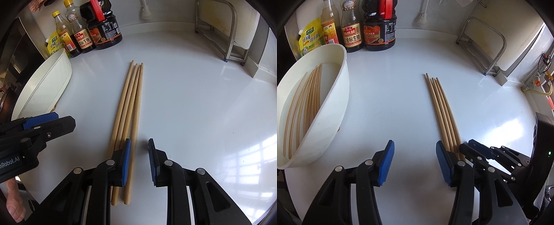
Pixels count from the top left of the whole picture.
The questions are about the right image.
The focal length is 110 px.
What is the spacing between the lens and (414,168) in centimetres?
15.0

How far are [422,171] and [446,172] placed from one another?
8.4cm

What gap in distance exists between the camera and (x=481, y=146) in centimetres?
14.9

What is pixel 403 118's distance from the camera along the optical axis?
0.183 meters

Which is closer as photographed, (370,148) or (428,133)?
(370,148)

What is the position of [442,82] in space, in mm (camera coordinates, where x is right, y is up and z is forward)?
(63, 80, 237)

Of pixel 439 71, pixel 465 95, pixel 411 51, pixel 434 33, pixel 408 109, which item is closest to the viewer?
pixel 408 109

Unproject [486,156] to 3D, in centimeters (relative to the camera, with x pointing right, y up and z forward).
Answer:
(12.0, -6.8, 13.9)

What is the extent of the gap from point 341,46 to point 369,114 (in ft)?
0.508

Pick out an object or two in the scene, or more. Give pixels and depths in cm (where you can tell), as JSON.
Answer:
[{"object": "yellow pouch", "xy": [308, 37]}, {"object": "counter", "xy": [387, 97], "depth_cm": 19.7}]

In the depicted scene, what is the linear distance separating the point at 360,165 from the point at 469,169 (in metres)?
0.085

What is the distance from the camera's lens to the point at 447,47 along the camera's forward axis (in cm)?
33.3

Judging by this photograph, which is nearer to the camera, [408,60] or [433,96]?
[433,96]

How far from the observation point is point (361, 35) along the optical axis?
0.221 m

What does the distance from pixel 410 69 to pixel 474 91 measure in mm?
175

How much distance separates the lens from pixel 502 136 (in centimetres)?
20.2

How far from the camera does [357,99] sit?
185 mm

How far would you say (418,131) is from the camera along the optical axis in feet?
0.582
